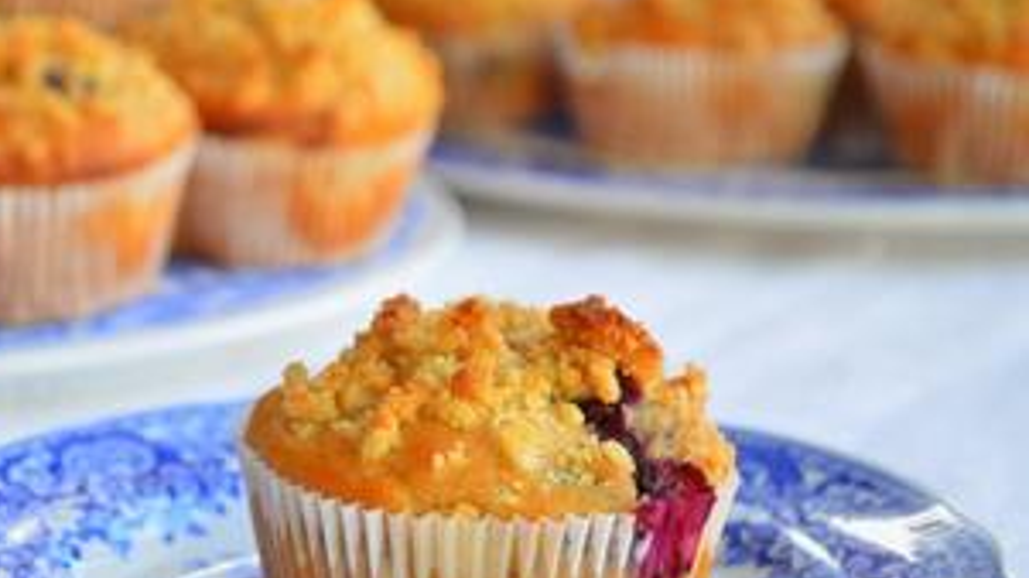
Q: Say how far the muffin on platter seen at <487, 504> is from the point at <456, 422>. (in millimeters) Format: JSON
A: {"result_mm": 13}
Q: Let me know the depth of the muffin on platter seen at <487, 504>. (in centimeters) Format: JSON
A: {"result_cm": 54.6}
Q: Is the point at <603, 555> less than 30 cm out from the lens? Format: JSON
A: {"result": false}
